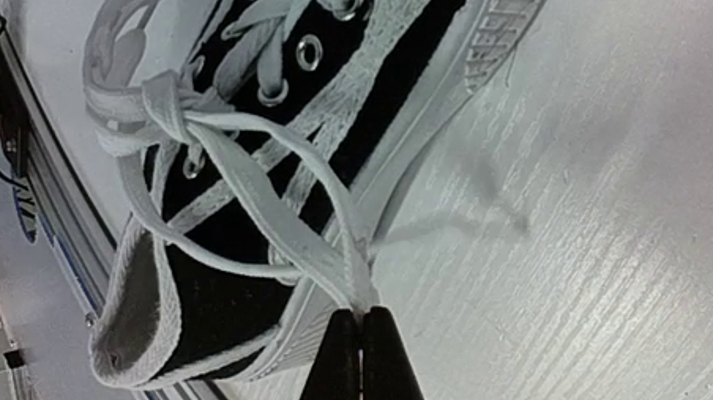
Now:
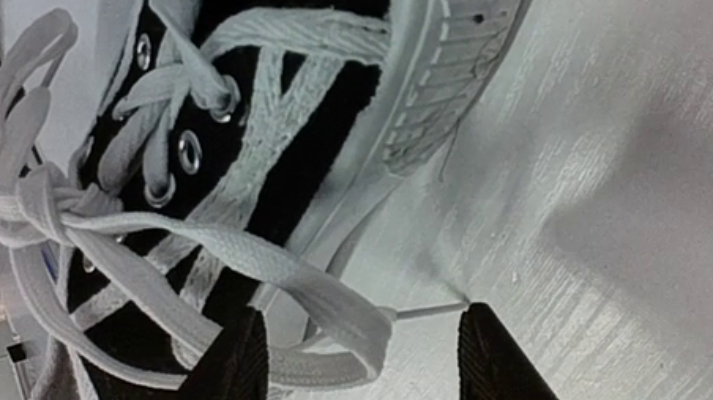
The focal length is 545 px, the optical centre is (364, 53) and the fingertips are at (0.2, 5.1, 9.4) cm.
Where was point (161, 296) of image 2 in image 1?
[264, 191]
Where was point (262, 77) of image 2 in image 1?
out of view
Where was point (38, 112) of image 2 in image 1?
[137, 48]
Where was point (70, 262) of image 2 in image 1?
[168, 173]
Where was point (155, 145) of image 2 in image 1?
[270, 54]
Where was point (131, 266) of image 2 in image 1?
[240, 161]
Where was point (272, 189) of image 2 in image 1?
[386, 73]
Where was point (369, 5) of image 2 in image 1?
out of view
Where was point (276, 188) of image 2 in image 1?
[389, 72]
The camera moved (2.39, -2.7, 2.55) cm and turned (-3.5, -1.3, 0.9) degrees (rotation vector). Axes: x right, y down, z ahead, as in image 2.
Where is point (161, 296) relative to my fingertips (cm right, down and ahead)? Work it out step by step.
Same point in image 1: (264, 191)
Lens distortion: too large to triangulate
Depth by eye ≈ 9.3 cm
Right of the camera ≈ -3.9 cm
Down from the camera ≈ 4.7 cm
From the fingertips = (right, down, depth) − fingertips = (-3.9, 4.7, 9.3) − (0.2, 5.1, 9.4) = (-4.1, -0.4, -0.1) cm
If I closed now, would that point be between the fingertips? maybe
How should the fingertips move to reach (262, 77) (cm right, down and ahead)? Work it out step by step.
Same point in image 1: out of view, so can't triangulate
Depth by eye ≈ 9.0 cm
Right of the camera = (x − centre x) × depth / focal length = (262 − 364) × 9.0 / 545 = -1.7 cm
Down from the camera = (y − centre y) × depth / focal length = (77 − 53) × 9.0 / 545 = 0.4 cm
From the fingertips = (right, down, depth) − fingertips = (-1.7, 0.4, 9.0) − (0.2, 5.1, 9.4) = (-1.9, -4.7, -0.4) cm
If I closed now, would that point be between the fingertips? no
